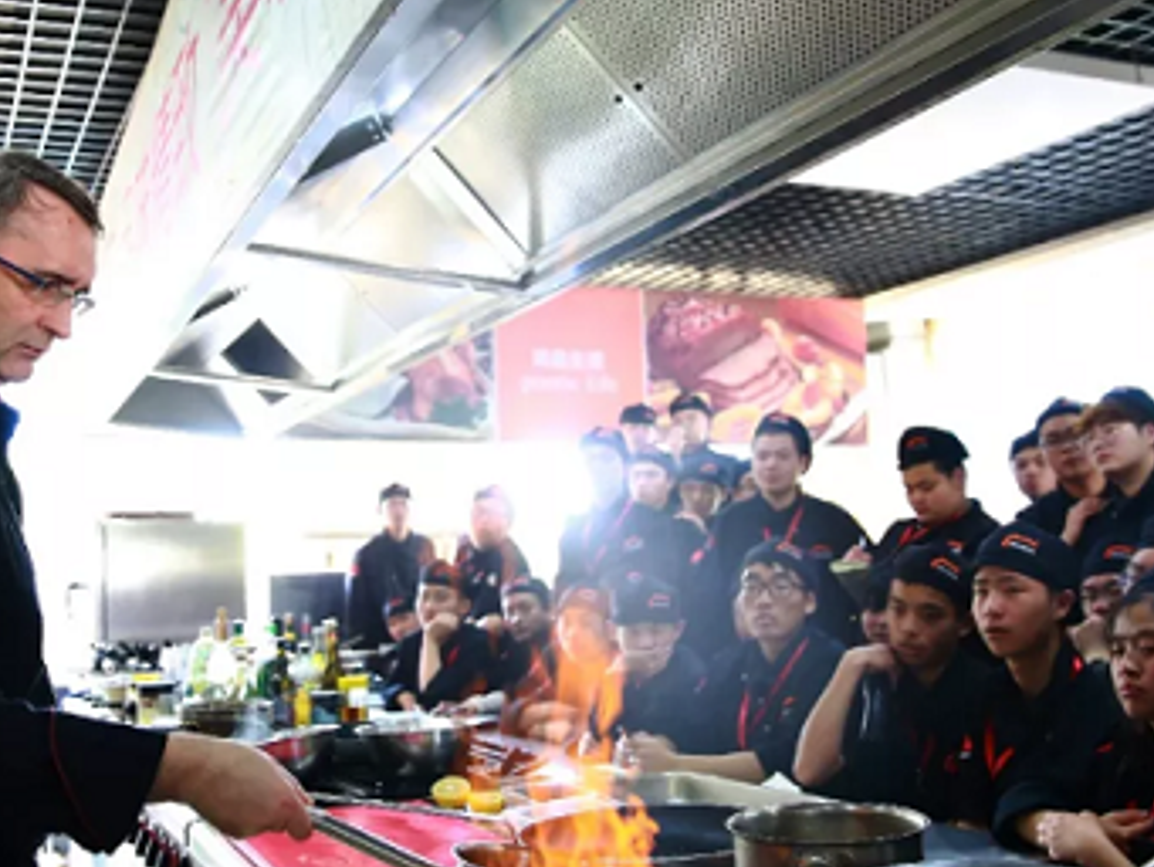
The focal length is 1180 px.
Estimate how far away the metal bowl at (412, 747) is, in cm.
256.6
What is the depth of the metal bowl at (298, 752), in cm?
251.2
